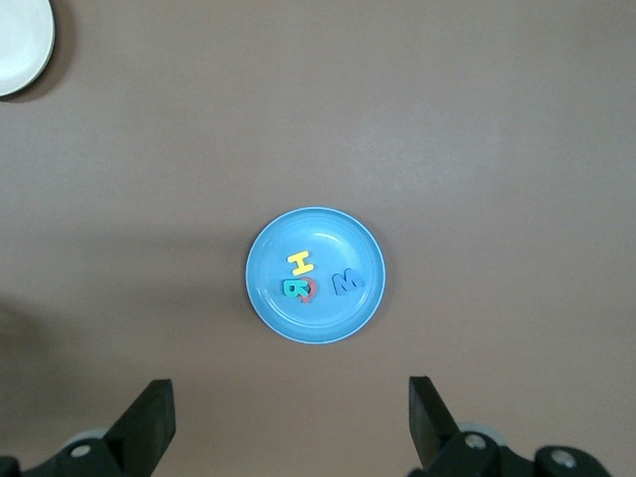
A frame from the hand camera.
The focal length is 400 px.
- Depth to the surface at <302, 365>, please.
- Maybe 60.5 centimeters.
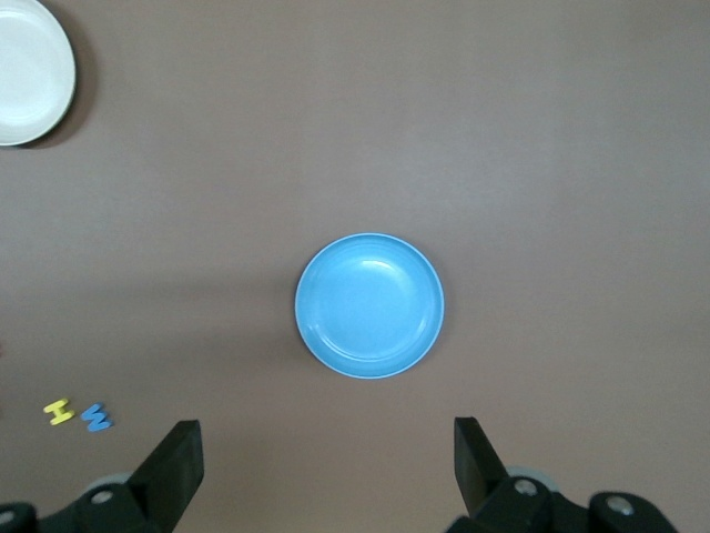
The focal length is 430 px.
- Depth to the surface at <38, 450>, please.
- Maybe 63.1 centimeters.
